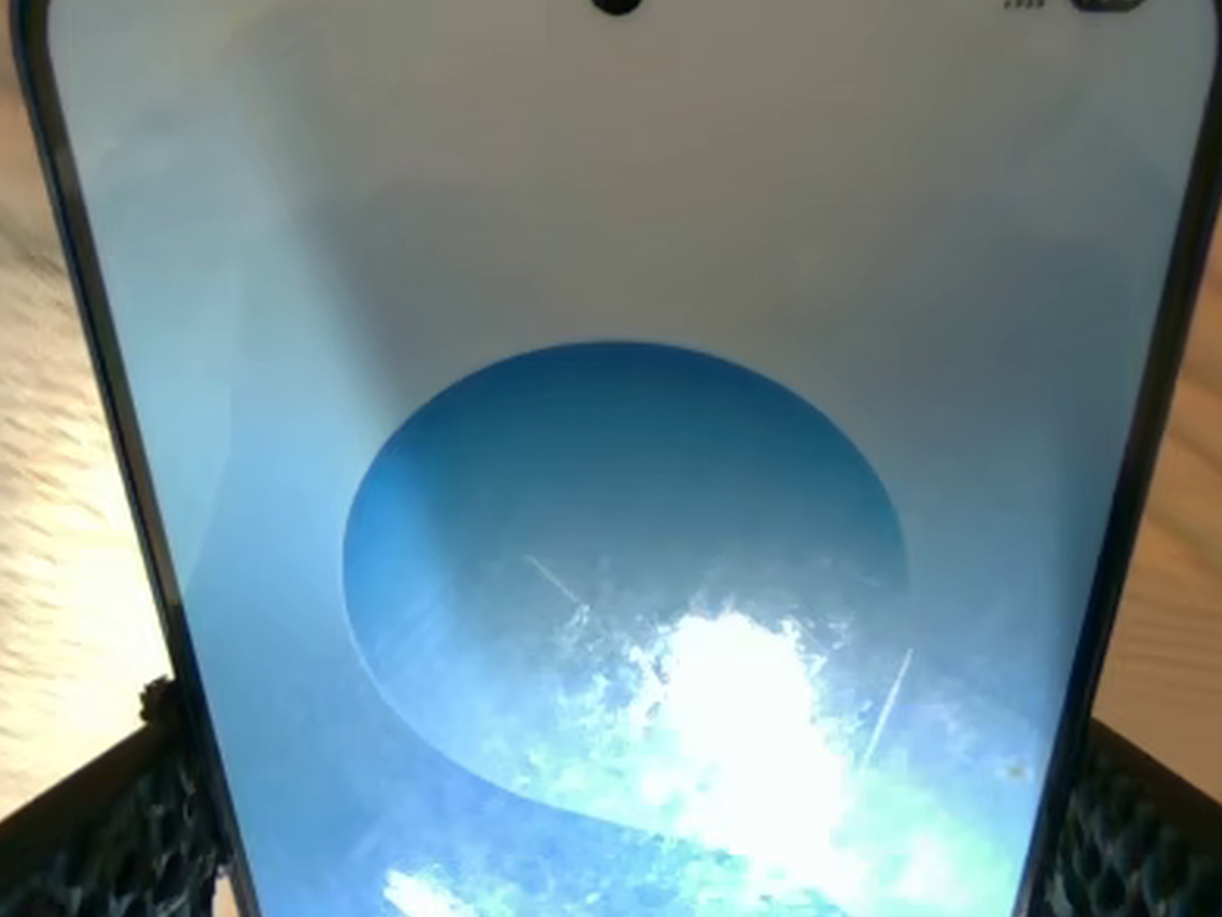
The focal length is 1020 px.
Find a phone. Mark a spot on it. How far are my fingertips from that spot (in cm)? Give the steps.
Where the fingertips would meet: at (627, 777), depth: about 9.5 cm
Phone: at (634, 213), depth: about 6.4 cm
Ahead = object depth - fingertip depth = 6.4 - 9.5 = -3.1 cm
Right of the fingertips: about 0.1 cm
Down from the fingertips: about -4.7 cm
Distance = sqrt(ahead^2 + right^2 + down^2) = sqrt((-3.1)^2 + 0.1^2 + (-4.7)^2) = 5.6 cm
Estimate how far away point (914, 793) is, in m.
0.084
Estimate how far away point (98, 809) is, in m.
0.076
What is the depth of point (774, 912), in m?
0.089
